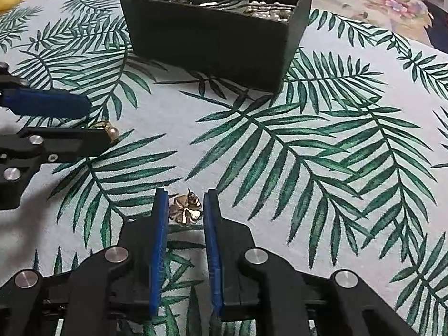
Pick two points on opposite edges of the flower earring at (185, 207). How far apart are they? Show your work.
Real size ≈ 1.6 cm
Opposite edges: (182, 224), (189, 190)
Apparent size = √((189 - 182)² + (224 - 190)²) = 35 px
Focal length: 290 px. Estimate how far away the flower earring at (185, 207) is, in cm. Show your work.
Depth = focal length × real size / apparent size = 290 × 1.6 / 35 = 13.3 cm
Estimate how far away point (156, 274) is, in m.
0.076
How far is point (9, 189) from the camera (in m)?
0.098
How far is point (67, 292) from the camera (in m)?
0.068
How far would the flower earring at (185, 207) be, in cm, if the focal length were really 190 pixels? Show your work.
Depth = focal length × real size / apparent size = 190 × 1.6 / 35 = 8.7 cm
